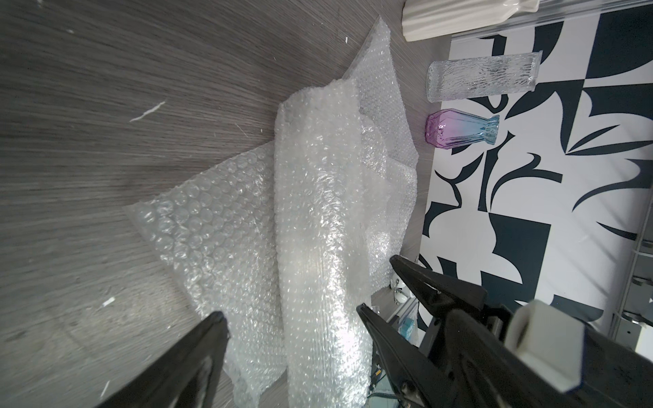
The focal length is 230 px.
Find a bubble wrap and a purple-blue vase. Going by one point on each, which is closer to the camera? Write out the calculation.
Bubble wrap: pixel (318, 167), depth ≈ 18.6 cm
Purple-blue vase: pixel (454, 128), depth ≈ 54.6 cm
Comparison: 18.6 < 54.6
Closer: bubble wrap
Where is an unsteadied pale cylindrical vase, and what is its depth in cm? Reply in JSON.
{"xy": [432, 19], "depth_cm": 35.7}
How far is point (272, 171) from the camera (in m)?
0.219
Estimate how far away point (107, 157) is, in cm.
12.9
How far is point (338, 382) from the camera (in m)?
0.219
